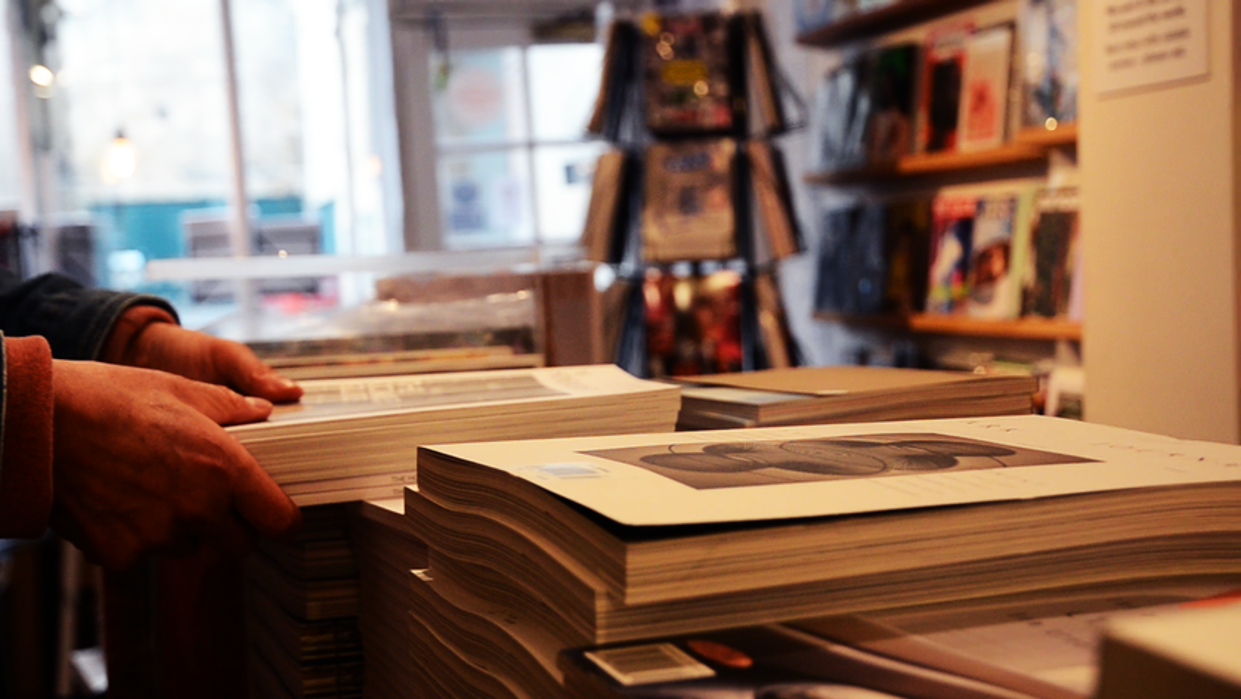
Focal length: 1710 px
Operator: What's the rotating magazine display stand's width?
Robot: 0.49 meters
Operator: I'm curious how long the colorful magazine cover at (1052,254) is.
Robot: 0.25 meters
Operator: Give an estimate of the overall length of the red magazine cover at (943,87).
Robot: 0.28 meters
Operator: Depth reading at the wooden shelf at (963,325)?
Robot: 3.53 meters
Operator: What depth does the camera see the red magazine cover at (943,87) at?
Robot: 3.65 meters
